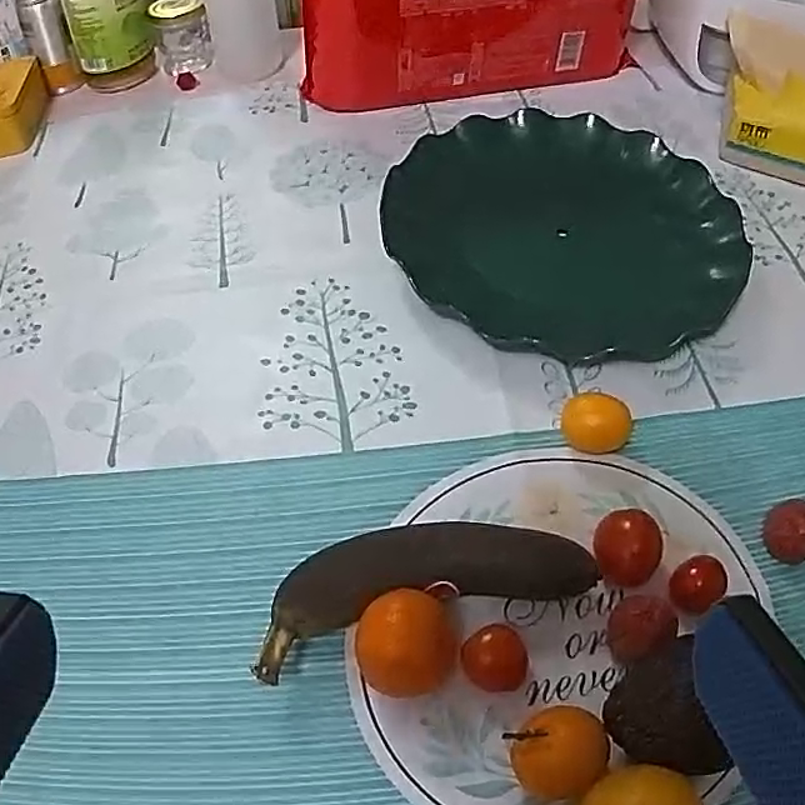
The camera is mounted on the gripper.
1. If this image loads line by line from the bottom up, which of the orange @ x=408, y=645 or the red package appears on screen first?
the orange
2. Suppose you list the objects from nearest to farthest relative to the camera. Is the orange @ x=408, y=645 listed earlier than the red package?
yes
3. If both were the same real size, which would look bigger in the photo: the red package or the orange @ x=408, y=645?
the orange
